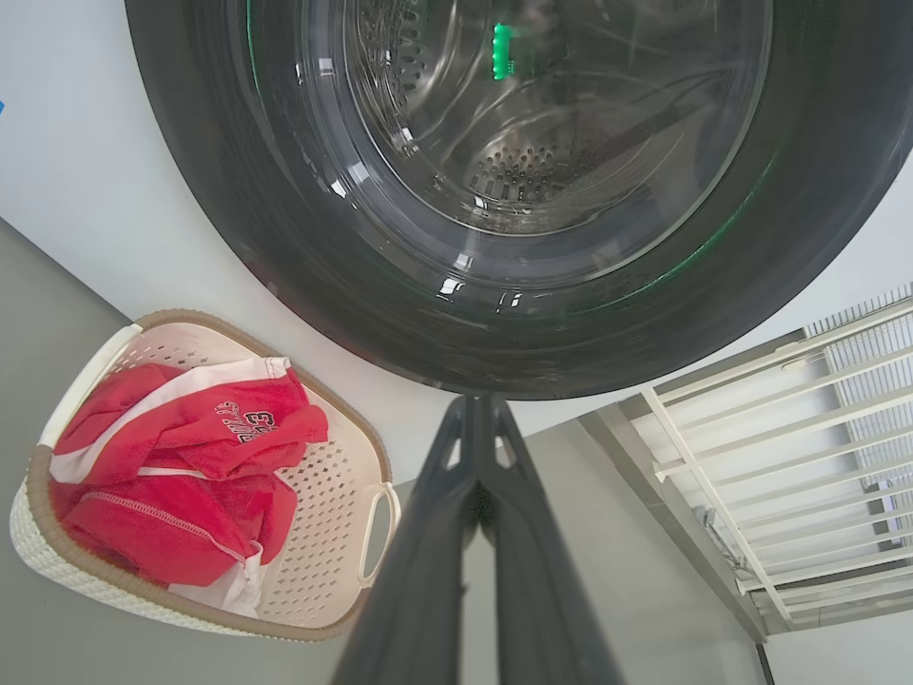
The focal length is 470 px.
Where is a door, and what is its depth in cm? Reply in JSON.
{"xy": [326, 238], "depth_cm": 35.4}
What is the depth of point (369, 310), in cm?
37.9
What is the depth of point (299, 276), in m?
0.367
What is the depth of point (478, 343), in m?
0.390
